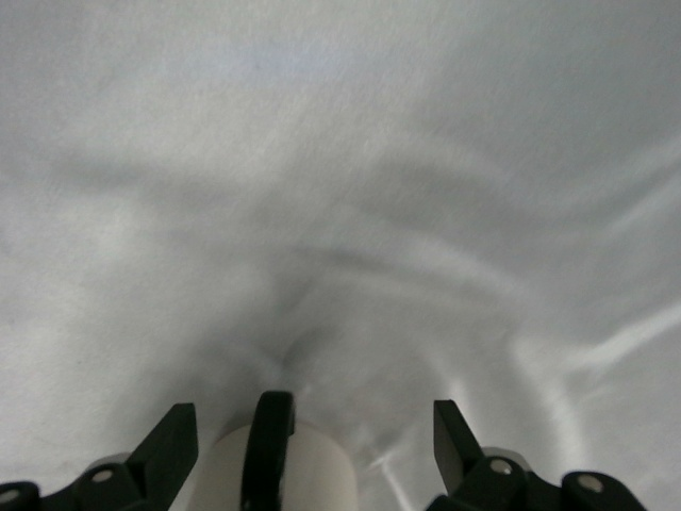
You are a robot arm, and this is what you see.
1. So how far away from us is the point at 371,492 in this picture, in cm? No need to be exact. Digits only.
25
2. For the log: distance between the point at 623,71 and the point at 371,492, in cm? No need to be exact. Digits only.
25
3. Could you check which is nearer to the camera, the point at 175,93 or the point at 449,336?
point at 175,93
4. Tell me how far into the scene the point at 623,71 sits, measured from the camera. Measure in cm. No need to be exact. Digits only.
17
